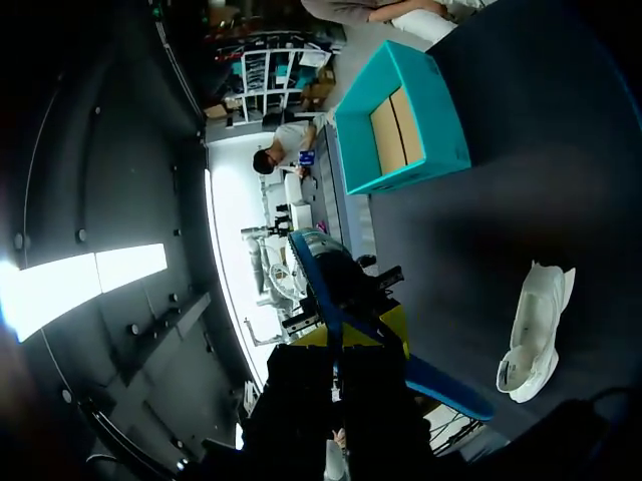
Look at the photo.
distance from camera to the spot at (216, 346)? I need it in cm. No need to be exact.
430 centimeters

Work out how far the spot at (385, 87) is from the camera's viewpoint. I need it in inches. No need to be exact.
18 inches

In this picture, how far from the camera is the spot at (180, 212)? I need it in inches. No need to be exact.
150 inches

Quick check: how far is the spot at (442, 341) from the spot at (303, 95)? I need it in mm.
4074 millimeters

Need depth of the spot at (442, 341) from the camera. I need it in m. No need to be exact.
0.51 meters

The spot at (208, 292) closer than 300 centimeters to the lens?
no

